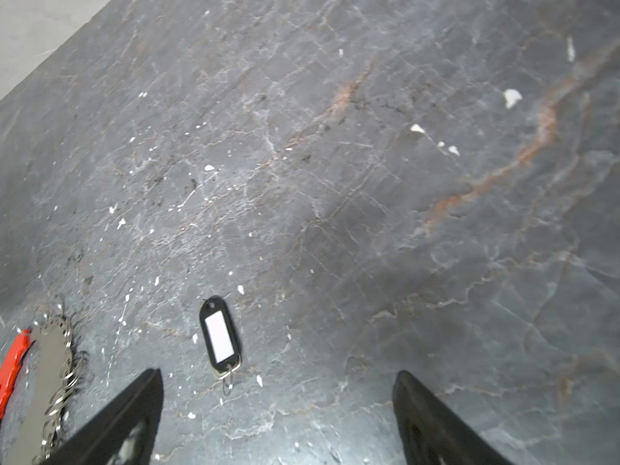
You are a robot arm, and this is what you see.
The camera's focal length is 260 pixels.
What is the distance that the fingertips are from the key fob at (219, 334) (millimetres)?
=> Looks like 100 millimetres.
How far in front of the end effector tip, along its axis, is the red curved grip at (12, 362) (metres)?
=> 0.13 metres forward.
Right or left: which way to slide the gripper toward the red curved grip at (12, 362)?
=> Easy: left.
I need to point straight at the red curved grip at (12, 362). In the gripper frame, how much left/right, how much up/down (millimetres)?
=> You'd move 289 millimetres left and 154 millimetres down.
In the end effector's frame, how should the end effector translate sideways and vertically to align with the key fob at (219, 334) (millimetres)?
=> Move 43 millimetres left and 54 millimetres down.
